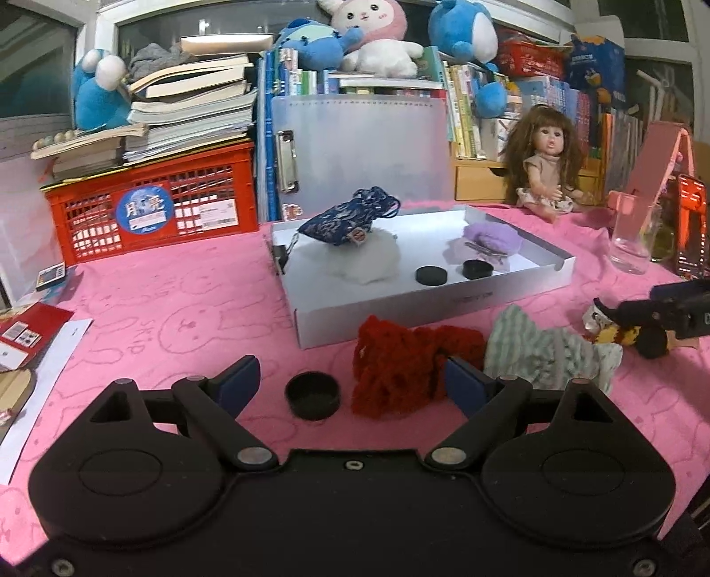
<question>What distance separates the black cap at 312,395 from the camera? Round it.</question>
<answer>8 inches.</answer>
<question>I'd like the distance from the camera to the pink-covered desk at 178,311. Round it.</question>
<answer>12 inches.</answer>
<question>What's the depth of the surface at 254,134 in this frame? Round it.</question>
<answer>19 inches.</answer>
<question>Which is the more distant of the surface at 378,491 and the blue pouch at 351,218?</question>
<answer>The blue pouch at 351,218.</answer>
<question>Which is at less depth: the surface at 90,161 or the surface at 369,383?</question>
<answer>The surface at 369,383.</answer>
